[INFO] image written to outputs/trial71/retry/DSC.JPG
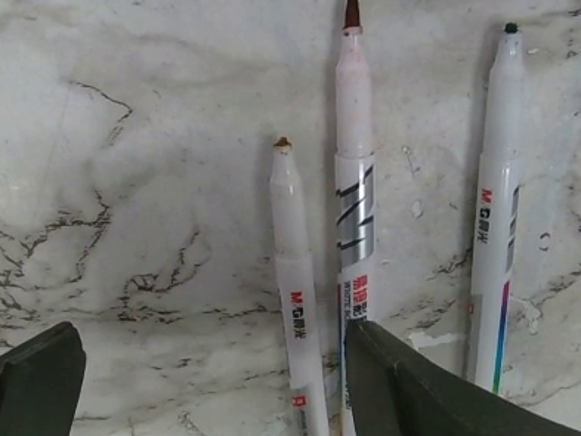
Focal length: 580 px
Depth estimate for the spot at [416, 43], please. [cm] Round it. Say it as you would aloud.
Fourteen centimetres
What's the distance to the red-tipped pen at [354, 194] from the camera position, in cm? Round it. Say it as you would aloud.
Fifteen centimetres
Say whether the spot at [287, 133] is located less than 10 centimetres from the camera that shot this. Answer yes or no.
No
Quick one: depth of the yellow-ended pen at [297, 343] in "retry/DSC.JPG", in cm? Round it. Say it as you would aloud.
Sixteen centimetres
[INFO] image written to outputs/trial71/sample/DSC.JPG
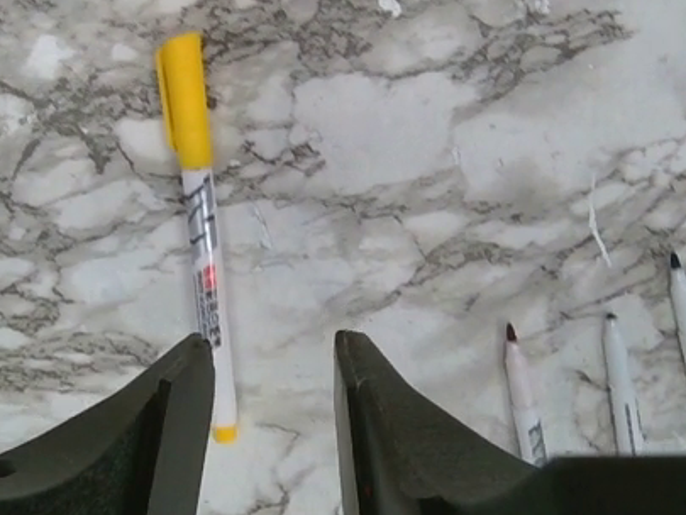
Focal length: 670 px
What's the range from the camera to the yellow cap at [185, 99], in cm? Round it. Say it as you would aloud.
Twenty-one centimetres
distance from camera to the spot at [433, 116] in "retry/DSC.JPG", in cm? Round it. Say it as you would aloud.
Fifteen centimetres
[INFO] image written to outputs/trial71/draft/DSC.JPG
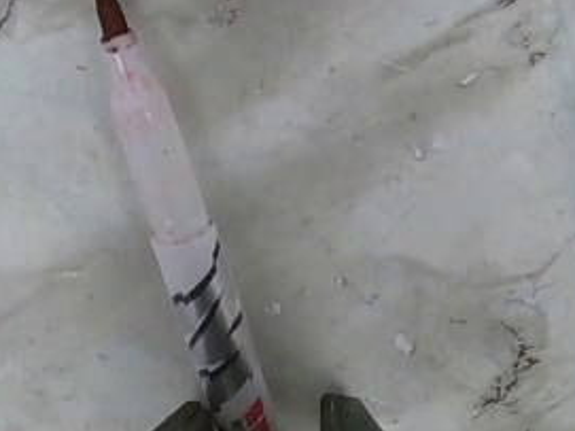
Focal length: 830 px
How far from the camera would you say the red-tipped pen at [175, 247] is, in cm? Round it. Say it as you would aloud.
Twelve centimetres
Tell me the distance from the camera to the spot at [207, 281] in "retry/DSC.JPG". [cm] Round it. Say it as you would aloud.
Sixteen centimetres
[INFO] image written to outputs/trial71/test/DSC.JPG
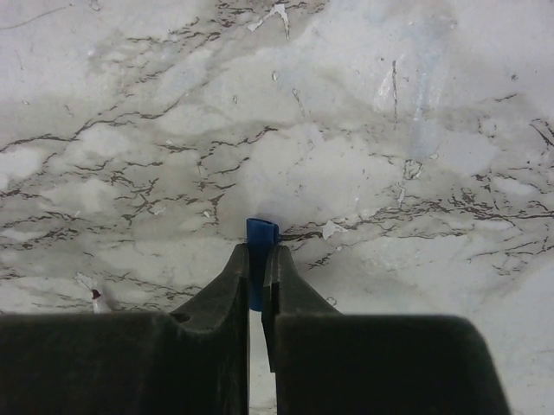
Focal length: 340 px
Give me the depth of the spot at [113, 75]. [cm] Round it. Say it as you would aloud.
Fourteen centimetres
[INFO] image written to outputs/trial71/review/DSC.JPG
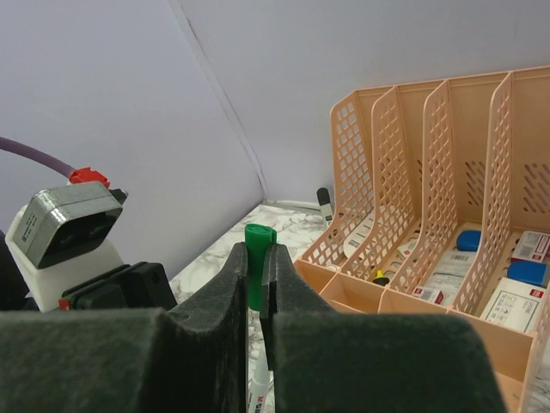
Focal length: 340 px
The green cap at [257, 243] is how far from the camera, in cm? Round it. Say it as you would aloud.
Fourteen centimetres
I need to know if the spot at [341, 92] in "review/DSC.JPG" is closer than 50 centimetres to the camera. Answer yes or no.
No
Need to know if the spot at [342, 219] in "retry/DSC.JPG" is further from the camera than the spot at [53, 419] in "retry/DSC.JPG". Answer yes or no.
Yes
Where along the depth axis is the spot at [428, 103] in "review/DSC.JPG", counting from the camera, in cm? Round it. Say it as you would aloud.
Forty-six centimetres
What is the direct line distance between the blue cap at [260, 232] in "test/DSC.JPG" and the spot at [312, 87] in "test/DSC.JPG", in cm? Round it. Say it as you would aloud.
Six centimetres
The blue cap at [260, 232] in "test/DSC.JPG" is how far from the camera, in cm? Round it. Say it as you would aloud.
Fourteen centimetres
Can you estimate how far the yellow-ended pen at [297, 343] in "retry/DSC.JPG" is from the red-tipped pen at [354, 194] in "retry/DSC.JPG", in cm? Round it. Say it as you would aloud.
Five centimetres
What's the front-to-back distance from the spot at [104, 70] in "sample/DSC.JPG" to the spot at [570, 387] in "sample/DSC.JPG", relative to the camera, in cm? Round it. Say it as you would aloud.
Seven centimetres
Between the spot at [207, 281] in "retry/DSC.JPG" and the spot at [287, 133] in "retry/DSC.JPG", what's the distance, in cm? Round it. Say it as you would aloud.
Five centimetres
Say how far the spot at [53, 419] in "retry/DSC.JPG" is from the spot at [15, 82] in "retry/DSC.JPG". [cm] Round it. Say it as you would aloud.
Eight centimetres
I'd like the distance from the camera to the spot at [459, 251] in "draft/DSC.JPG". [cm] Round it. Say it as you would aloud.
Thirteen centimetres
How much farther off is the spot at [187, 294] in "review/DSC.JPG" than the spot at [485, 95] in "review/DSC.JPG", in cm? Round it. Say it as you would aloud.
Twenty-six centimetres
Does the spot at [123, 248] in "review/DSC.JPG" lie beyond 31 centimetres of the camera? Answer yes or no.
Yes
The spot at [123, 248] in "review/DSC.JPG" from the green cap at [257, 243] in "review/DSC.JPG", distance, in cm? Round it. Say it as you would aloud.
Seventy centimetres
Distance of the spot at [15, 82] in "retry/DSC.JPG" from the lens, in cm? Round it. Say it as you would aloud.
Thirteen centimetres
